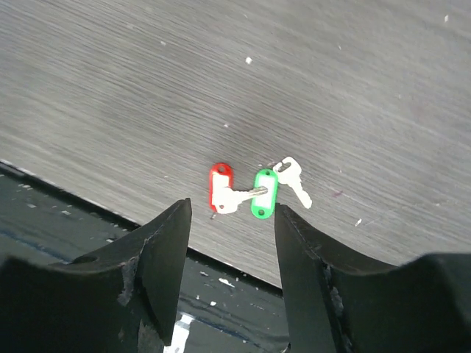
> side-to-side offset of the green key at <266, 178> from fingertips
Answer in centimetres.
That's 3.0 centimetres to the right.
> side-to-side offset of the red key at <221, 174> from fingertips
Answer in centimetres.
That's 1.2 centimetres to the left.
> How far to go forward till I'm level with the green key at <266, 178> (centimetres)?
Approx. 9.2 centimetres.
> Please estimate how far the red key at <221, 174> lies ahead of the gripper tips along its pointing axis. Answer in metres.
Around 0.096 metres to go.
